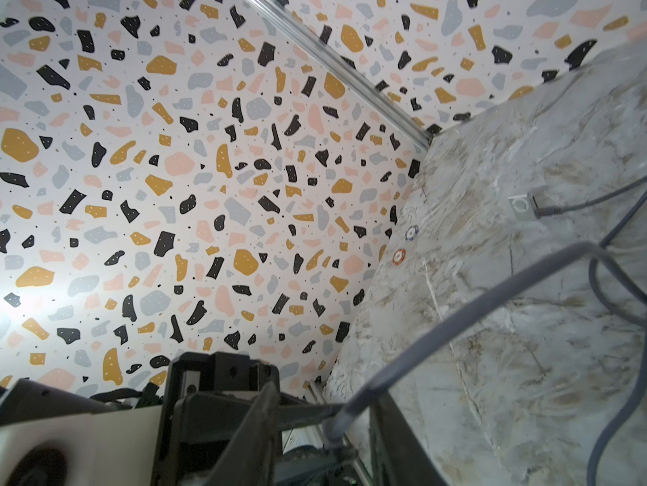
Is the surface at (x=117, y=77) in excess of 1000 mm from the lens? Write 1 for yes and 0 for no.
0
Distance of the surface at (x=491, y=58) from the lens? Tell me briefly.
538 mm, roughly.
Depth to the surface at (x=9, y=70), please. Tell me briefly.
Roughly 538 mm.
Please compare the surface at (x=619, y=307) and the surface at (x=430, y=19) and say which is nearer to the camera. Tell me briefly.
Should be the surface at (x=619, y=307).
Depth reading at the surface at (x=64, y=237)? Tell me briefly.
Close to 573 mm.
Quick one: depth of the surface at (x=461, y=235)? Tell me briefly.
Approximately 506 mm.
